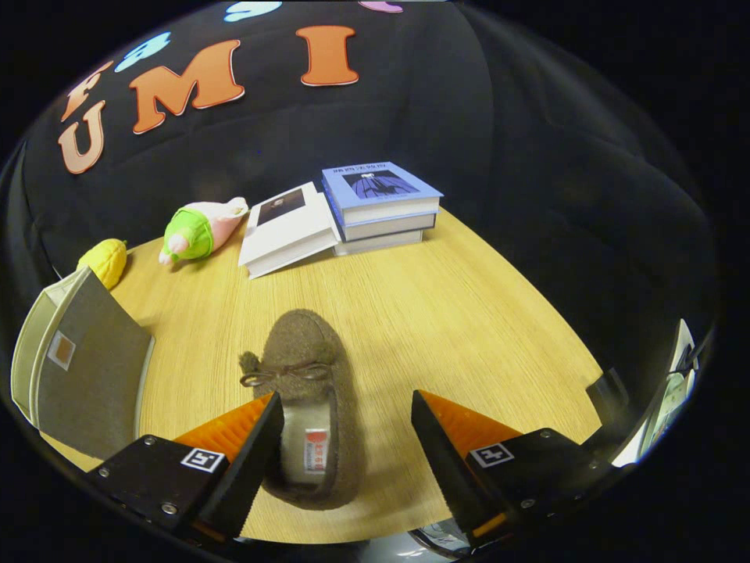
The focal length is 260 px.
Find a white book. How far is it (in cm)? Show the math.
Pixel: (386, 241)
Edge pixels: (333, 250), (422, 234)
Apparent size = √((422 − 333)² + (250 − 234)²) = 90 px
Physical size ≈ 16.3 cm
Distance from the camera = focal length × physical size ÷ apparent size = 260 × 16.3 ÷ 90 = 47.1 cm
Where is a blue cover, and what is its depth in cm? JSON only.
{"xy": [389, 186], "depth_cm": 40.5}
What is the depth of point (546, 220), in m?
0.611
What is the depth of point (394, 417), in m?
0.213
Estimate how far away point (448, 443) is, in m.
0.082
